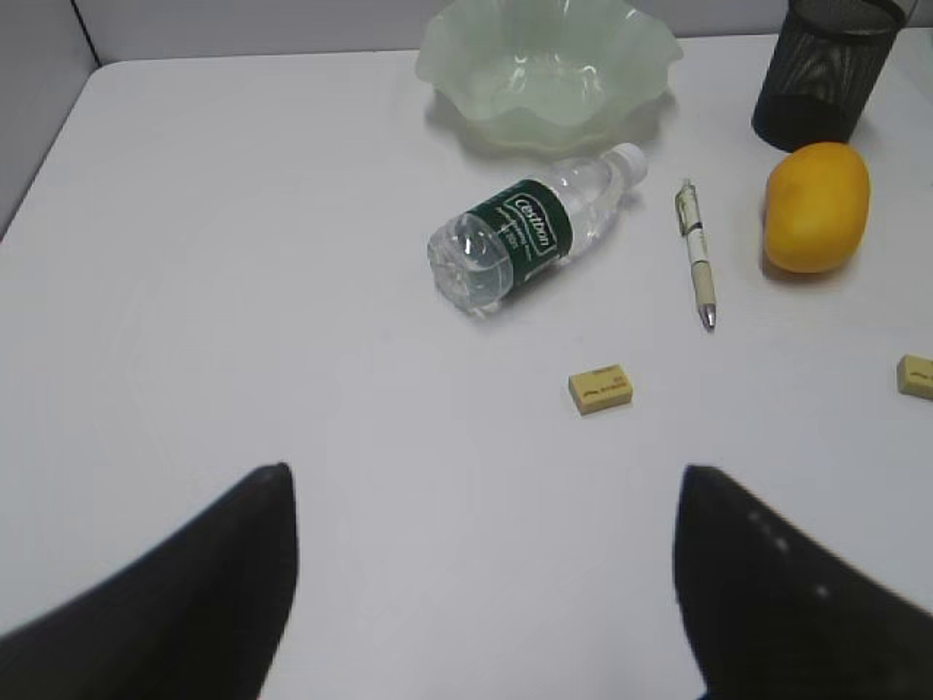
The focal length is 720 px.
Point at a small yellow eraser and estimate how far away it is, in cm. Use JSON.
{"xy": [914, 371], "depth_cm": 41.9}
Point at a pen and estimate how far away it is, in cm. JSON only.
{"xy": [688, 210], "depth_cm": 51.7}
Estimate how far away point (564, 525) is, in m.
0.37
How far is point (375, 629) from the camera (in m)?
0.34
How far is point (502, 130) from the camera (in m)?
0.55
